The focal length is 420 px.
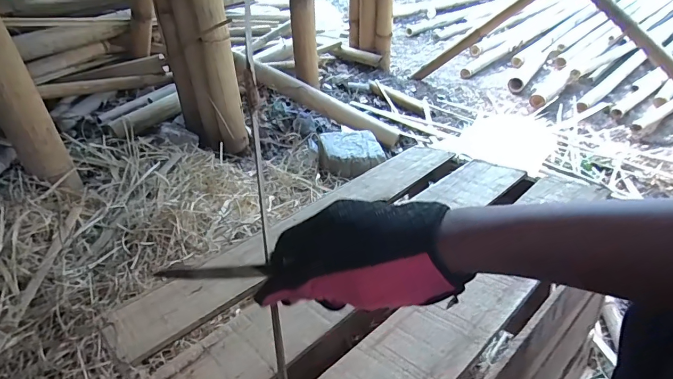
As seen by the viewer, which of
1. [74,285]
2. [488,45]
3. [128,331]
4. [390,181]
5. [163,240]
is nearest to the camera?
[128,331]

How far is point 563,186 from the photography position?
0.61 meters

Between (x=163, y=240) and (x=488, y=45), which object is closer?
(x=163, y=240)

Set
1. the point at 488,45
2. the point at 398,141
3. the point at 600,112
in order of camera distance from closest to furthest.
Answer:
the point at 398,141, the point at 600,112, the point at 488,45

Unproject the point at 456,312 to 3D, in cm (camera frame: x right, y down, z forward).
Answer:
(12.1, 12.5, 42.7)

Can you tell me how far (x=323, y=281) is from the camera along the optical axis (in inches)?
11.29

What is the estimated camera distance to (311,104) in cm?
158.9

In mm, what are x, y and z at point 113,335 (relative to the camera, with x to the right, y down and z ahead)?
(-239, 156, 450)

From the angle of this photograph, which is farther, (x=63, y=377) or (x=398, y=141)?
(x=398, y=141)

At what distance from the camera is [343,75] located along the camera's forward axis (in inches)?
78.42

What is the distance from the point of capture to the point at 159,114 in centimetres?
147.9

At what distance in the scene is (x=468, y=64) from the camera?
2.35 metres

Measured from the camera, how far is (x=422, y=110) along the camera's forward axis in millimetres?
1677

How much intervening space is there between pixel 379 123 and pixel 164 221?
2.887 ft

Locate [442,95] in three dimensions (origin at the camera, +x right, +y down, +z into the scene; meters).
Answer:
(0.473, -0.421, 1.881)

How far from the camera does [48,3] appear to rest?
1.79 meters

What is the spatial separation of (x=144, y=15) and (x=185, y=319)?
1.48 metres

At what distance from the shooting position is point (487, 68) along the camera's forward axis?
2250 mm

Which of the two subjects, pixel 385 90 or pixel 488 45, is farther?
pixel 488 45

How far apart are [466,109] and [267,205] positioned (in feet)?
3.37

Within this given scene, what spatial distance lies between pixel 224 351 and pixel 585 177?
1.30 m

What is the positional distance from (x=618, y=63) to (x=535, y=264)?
93.48 inches

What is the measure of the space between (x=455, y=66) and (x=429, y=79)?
0.35 metres
